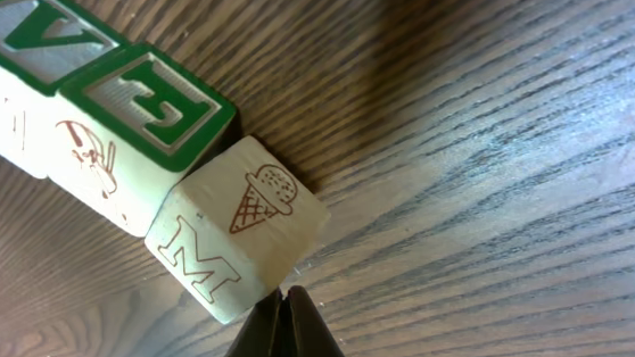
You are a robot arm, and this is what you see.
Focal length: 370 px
Query: is the ice-cream-cone block at (241, 218) thinner than 2 centimetres across
Result: no
Query: How far is the ice-cream-cone block at (241, 218) from where the picture was taken, in cm? Say it as you would aloud.
Result: eight centimetres
